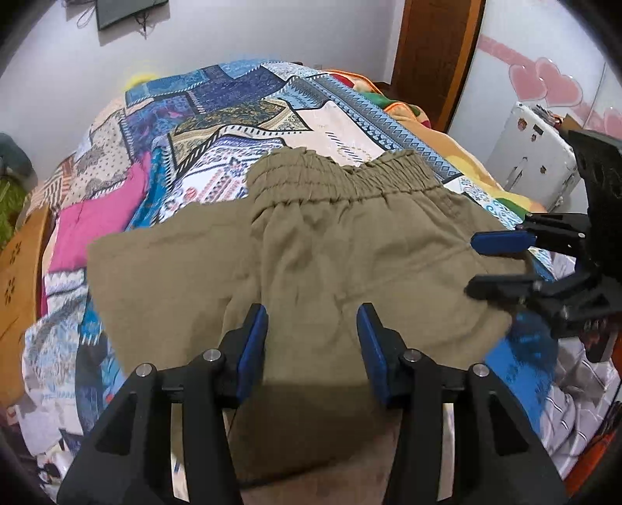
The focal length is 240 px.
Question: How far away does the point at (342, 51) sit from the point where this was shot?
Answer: 1.420 m

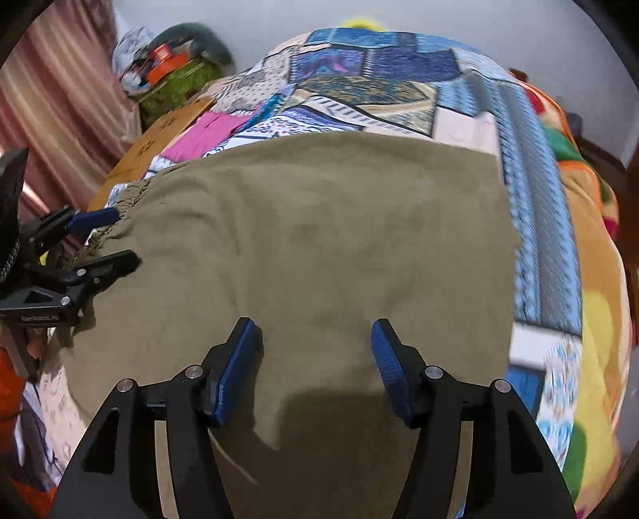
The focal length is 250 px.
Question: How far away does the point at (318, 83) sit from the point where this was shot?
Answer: 0.293 m

